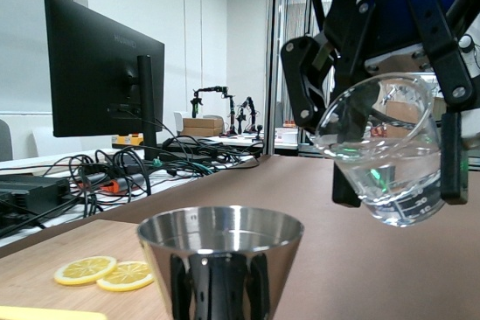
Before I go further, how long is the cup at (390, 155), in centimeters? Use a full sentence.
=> The physical length of the cup at (390, 155) comes to roughly 9.1 centimeters.
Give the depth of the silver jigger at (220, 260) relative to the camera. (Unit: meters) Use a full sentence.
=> Measured from the camera, the silver jigger at (220, 260) is 0.076 meters away.
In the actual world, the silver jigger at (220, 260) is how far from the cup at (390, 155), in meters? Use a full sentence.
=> The distance separating the silver jigger at (220, 260) and the cup at (390, 155) is roughly 0.147 meters.
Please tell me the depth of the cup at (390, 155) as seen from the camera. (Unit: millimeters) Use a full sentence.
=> The camera sees the cup at (390, 155) at a depth of 189 millimeters.
